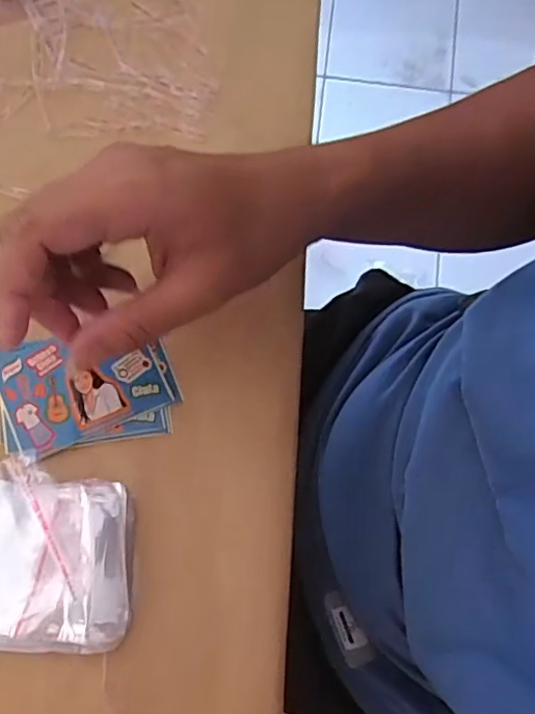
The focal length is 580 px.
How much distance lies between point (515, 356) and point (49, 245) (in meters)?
0.23

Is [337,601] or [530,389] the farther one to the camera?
[337,601]

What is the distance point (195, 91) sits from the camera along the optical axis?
385mm

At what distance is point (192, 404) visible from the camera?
32.7 centimetres

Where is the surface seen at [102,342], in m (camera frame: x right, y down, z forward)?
(-0.075, -0.005, 0.250)

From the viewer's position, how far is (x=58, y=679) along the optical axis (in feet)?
0.88

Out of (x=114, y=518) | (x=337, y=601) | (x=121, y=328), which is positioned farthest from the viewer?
(x=337, y=601)

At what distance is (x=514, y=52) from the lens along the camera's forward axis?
1661 mm

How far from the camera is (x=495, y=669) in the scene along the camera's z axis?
292mm

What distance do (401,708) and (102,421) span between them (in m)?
0.31

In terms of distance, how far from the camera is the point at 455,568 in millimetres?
324

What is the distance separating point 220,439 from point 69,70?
0.26 metres

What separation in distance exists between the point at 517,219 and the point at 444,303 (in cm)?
13.5

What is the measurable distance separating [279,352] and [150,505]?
0.374 feet

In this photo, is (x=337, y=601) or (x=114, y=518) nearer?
(x=114, y=518)

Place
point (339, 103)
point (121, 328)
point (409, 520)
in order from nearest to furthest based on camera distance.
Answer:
point (121, 328), point (409, 520), point (339, 103)

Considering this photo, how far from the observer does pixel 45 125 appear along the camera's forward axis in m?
0.36

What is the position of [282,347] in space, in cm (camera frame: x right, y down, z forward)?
(0.5, -0.3, 33.6)

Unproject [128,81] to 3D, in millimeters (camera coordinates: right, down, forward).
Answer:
(-93, -172, 379)

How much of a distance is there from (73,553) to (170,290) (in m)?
0.14

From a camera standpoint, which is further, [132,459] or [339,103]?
[339,103]

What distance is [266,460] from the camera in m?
0.33

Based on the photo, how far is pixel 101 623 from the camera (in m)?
0.27
